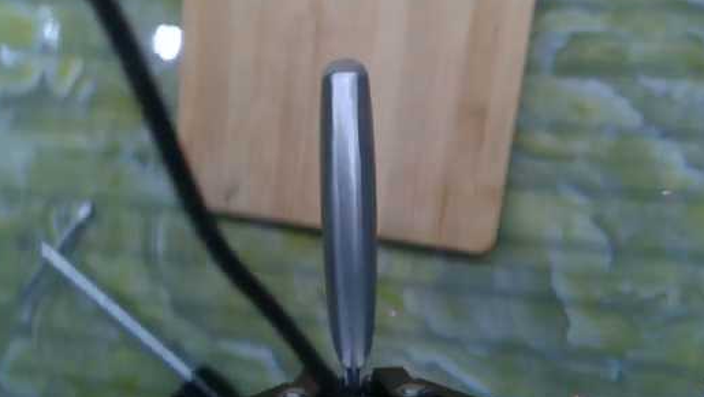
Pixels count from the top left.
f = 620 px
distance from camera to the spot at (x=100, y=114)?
18.8 inches.
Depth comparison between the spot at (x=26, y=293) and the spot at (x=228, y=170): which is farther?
The spot at (x=26, y=293).
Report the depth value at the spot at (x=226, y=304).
19.0 inches.
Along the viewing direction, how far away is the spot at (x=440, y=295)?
17.4 inches.
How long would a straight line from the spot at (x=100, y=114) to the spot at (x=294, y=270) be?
7.5 inches.
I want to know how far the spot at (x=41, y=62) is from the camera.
19.0 inches.
